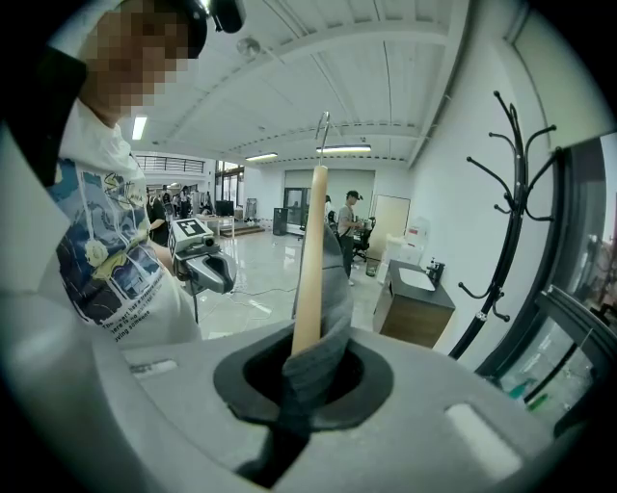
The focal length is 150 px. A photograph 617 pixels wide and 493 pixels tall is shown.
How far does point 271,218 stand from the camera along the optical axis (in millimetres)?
5228

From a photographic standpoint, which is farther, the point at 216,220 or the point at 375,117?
the point at 216,220

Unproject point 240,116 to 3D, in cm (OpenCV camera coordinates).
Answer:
(-135.0, -250.2, 211.6)

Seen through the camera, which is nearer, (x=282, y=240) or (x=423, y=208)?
(x=423, y=208)

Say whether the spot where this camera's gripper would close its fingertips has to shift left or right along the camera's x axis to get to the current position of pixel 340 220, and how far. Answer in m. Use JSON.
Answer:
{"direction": "right", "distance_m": 0.507}

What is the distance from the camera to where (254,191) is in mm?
5264

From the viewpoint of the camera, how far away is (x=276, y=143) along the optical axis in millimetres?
3234

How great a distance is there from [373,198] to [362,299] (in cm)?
290.6

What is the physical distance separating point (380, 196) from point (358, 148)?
156.2cm

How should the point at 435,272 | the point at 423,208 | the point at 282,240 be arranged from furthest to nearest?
1. the point at 282,240
2. the point at 423,208
3. the point at 435,272

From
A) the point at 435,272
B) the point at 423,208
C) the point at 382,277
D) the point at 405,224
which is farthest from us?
the point at 405,224

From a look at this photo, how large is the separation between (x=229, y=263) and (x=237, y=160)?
5.480 meters

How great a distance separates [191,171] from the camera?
4.607 meters

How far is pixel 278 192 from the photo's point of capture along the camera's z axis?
4.950 metres

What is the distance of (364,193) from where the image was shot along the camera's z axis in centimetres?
398.6

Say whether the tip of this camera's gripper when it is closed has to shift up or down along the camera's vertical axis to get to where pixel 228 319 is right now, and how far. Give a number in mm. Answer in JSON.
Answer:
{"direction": "down", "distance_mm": 760}

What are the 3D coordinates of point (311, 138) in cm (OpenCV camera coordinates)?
(3.9, -237.0, 278.1)

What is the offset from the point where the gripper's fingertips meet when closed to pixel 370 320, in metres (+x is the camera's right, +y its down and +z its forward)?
(0.768, 0.886, 1.531)

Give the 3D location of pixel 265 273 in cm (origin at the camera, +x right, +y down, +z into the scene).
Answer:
(-77.5, 49.6, 245.2)

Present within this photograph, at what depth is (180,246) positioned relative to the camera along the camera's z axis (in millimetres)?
226

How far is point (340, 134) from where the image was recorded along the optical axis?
2.420 metres

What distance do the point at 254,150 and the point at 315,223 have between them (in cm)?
494.6

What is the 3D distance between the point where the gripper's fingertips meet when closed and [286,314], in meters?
1.692

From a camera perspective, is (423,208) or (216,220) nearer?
(423,208)

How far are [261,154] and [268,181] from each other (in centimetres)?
154.0

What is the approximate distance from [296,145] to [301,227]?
253.6 cm

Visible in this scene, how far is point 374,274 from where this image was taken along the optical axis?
9.469ft
